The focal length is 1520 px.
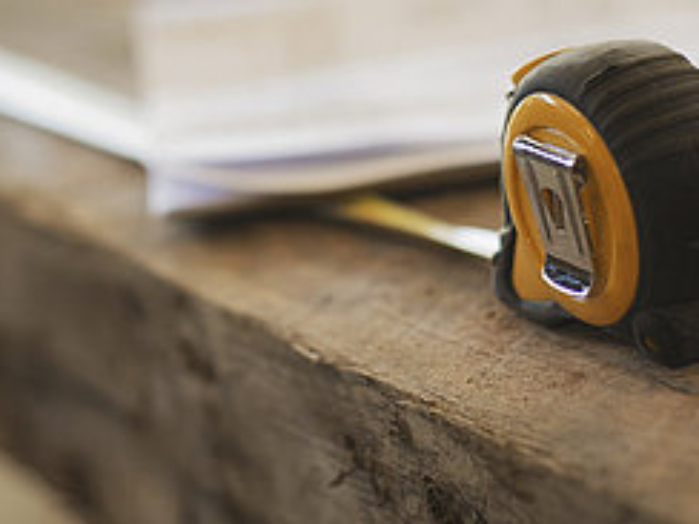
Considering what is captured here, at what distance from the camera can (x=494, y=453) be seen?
46 cm

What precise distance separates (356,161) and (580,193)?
21 cm

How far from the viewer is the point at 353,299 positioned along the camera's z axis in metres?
0.58

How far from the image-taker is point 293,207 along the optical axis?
0.66m

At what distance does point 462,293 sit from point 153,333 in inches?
6.0

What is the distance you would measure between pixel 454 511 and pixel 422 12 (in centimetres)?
36

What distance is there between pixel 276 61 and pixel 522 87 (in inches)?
12.1

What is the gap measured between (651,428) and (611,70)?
0.35 feet

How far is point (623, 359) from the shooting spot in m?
0.50

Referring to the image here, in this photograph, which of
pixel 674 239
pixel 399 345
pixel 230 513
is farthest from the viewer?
pixel 230 513

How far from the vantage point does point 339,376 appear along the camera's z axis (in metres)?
0.53

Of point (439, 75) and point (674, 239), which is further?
point (439, 75)

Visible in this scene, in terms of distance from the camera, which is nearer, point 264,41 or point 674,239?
point 674,239

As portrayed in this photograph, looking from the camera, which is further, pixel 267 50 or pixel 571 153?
pixel 267 50

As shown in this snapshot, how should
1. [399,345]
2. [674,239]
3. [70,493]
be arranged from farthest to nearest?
[70,493], [399,345], [674,239]

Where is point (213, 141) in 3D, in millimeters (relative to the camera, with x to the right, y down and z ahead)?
(-63, -55, 697)

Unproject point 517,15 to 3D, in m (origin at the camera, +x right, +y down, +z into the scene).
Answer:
(0.08, -0.12, 0.77)

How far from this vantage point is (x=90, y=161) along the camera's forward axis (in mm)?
760

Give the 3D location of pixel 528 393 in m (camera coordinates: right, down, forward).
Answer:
(0.06, 0.04, 0.48)

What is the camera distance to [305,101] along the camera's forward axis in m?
0.73

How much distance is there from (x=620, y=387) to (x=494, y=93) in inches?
9.9

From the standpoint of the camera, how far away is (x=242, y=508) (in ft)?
2.15

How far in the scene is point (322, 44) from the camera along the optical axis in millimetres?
791
